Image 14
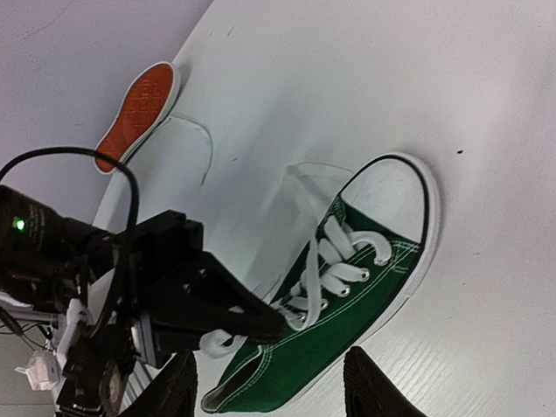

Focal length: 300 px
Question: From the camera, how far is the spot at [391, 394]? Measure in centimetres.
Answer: 6.3 cm.

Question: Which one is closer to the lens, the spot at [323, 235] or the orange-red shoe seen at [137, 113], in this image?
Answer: That's the spot at [323, 235].

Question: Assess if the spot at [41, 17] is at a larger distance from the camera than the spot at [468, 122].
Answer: Yes

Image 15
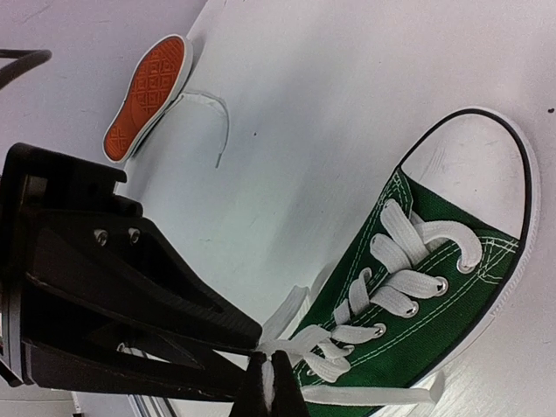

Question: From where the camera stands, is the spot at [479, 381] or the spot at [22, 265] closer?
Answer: Closer: the spot at [22, 265]

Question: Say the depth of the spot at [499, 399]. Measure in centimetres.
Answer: Estimated at 11.2 cm.

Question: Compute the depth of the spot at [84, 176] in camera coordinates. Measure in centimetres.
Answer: About 11.1 cm.

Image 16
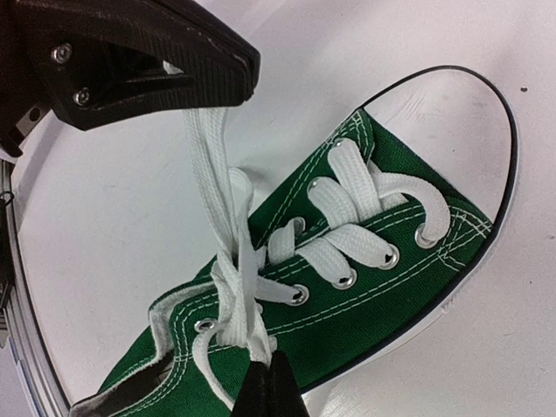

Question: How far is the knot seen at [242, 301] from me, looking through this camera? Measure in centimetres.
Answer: 8.9 cm.

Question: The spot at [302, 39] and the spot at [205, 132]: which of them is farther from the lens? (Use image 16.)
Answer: Looks like the spot at [302, 39].

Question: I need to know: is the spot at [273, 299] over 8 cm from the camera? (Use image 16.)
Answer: Yes

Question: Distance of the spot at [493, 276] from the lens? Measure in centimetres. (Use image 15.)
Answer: It's about 11.2 cm away.

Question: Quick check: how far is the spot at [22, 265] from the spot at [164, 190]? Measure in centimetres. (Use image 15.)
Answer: Just about 34.0 cm.

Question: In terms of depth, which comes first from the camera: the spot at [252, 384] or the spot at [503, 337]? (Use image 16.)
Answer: The spot at [252, 384] is in front.

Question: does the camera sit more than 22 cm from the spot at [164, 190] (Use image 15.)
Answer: Yes

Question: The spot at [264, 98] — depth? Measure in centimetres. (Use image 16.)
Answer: Depth: 19.2 cm.

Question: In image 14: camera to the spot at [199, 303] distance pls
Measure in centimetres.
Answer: That's 16.8 cm.

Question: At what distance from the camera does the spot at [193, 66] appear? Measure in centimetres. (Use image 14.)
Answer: 49.2 cm.

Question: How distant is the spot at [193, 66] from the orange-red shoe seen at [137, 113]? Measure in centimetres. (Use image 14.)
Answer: 13.1 cm

